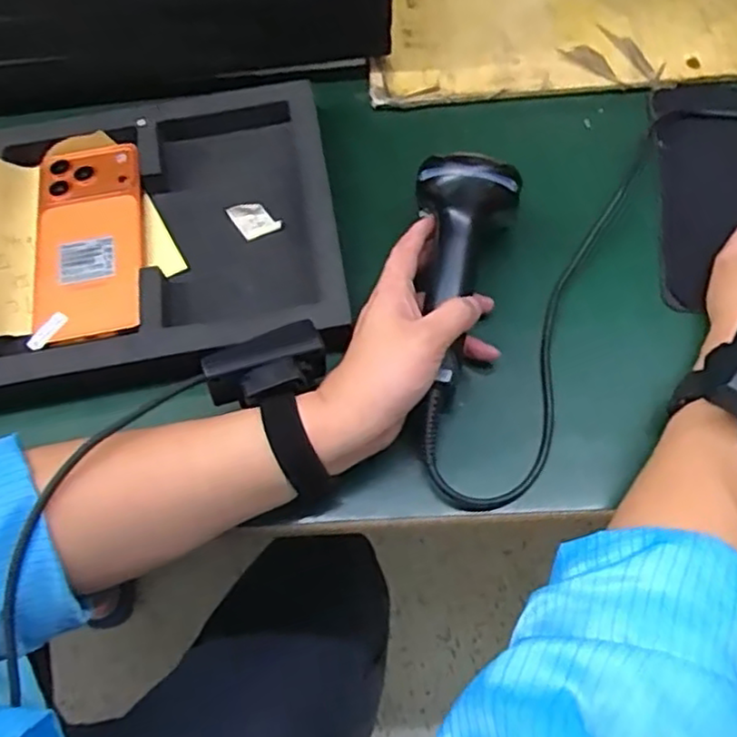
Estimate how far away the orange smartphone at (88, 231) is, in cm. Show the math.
Edge pixels: (89, 149), (89, 339)
Actual span across the view: about 13.6 cm
Apparent span = 339 - 149 = 190 px
Focal length: about 680 px
Depth = focal length * actual span / apparent span = 680 * 13.6 / 190 = 48.7 cm
